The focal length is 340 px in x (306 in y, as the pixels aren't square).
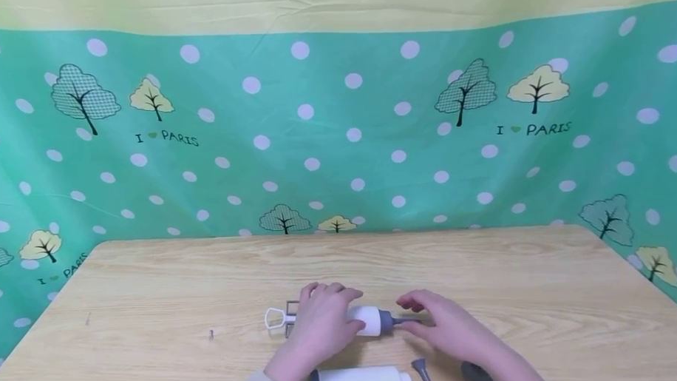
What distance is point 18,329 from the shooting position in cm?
60.8

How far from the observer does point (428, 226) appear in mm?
723

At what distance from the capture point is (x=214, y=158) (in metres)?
0.570

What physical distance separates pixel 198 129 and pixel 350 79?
259 millimetres

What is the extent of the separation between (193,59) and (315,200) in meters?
0.335

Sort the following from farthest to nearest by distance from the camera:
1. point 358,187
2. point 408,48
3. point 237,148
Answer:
point 358,187
point 237,148
point 408,48

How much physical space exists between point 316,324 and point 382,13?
450 millimetres

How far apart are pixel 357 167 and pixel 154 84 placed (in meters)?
0.366

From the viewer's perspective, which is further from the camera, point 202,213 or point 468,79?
point 202,213

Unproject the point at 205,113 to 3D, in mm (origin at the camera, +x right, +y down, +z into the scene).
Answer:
(-205, -132, 505)

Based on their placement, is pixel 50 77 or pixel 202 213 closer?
pixel 50 77

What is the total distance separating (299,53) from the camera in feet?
1.602

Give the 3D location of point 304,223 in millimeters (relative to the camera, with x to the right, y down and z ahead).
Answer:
(-70, 72, 691)

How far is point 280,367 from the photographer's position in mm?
376

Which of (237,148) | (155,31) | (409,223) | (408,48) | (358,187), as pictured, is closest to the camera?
(155,31)

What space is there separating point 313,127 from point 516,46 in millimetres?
336

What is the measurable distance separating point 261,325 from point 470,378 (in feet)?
0.948

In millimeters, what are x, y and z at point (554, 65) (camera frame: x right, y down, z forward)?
(319, -207, 551)

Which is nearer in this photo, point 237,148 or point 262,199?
point 237,148

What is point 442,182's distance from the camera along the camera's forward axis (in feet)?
2.163

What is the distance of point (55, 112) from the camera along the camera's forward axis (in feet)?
1.630

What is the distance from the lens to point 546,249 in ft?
2.267

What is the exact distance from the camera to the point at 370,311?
51.2 cm
